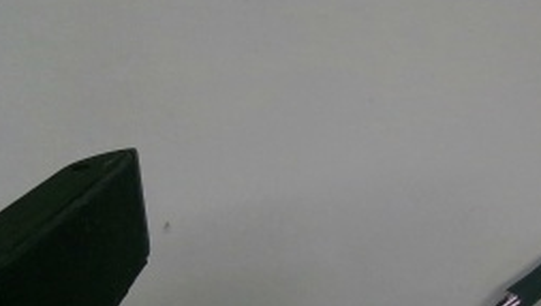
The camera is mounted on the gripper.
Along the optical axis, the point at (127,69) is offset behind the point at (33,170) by 3.9 cm.
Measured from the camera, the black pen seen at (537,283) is 18.0 cm away.
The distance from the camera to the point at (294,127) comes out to 23.0 cm.
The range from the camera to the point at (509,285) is 18.8 cm.
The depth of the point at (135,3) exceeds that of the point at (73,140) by 5.9 cm.
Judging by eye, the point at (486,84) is 26.5 cm from the camera.
